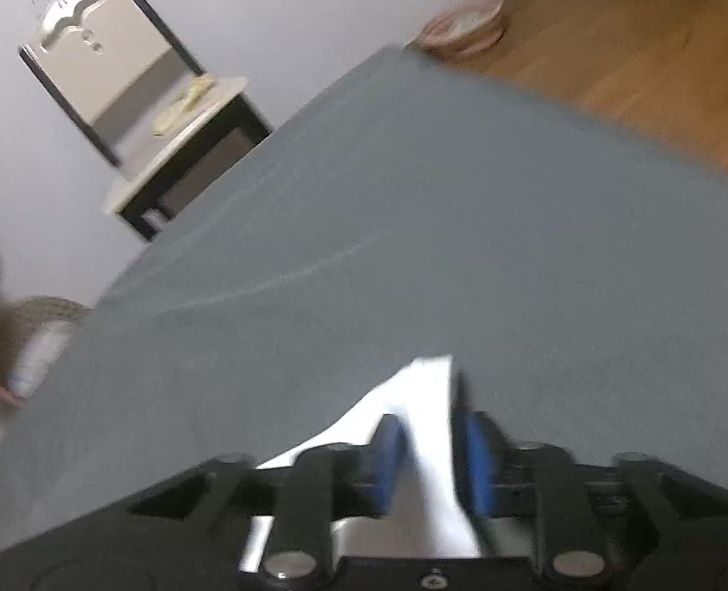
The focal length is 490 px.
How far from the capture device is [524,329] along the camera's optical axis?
0.537 feet

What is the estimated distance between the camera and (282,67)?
1483 millimetres

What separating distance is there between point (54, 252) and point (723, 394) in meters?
1.708

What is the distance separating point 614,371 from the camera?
135 millimetres

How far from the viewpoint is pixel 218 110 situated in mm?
993

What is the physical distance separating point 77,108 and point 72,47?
19.0cm

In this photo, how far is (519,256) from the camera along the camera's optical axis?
183 mm

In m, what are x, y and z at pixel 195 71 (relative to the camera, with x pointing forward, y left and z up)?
(1.259, 0.503, 0.638)

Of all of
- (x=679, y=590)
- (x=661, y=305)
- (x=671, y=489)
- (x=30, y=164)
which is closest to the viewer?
(x=679, y=590)

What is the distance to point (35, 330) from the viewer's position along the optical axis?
4.494 ft

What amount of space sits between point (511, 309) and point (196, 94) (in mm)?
1190

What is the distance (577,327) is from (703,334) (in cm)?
4.3

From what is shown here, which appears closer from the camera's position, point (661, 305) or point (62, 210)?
point (661, 305)

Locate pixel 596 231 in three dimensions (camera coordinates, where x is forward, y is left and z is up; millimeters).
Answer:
(170, -87, 25)

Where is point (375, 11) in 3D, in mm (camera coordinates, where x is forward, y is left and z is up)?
(1529, -8, 996)

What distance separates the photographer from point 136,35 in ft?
3.906

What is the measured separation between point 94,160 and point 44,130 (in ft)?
0.674

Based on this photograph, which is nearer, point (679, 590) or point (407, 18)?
point (679, 590)

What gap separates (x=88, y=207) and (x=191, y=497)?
1.595m

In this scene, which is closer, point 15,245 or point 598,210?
point 598,210

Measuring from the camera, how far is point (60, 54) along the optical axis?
43.79 inches

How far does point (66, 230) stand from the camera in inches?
54.24

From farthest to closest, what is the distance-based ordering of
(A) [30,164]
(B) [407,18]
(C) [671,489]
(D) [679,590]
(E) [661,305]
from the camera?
(B) [407,18], (A) [30,164], (E) [661,305], (C) [671,489], (D) [679,590]
